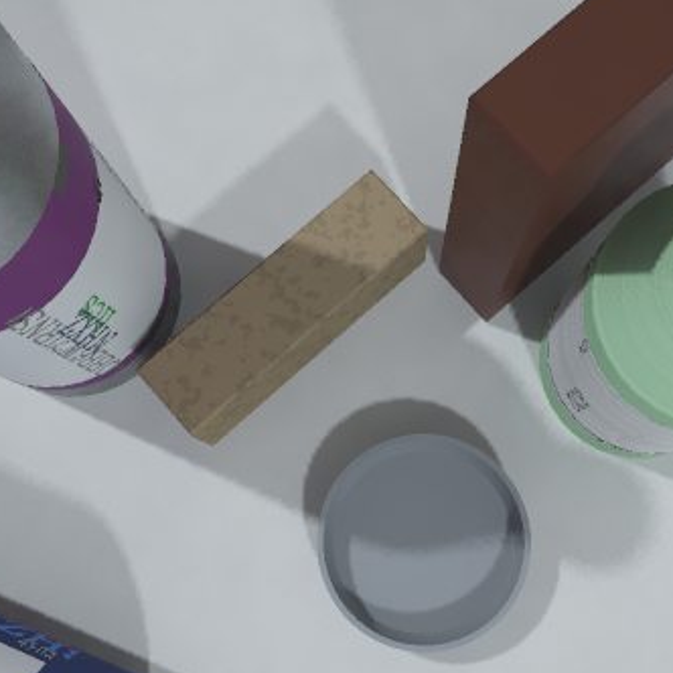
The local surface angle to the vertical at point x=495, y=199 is 0°.
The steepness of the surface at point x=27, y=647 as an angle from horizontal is 75°.
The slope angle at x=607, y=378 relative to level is 89°.
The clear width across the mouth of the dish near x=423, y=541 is 2 inches.
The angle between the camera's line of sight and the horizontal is 79°.
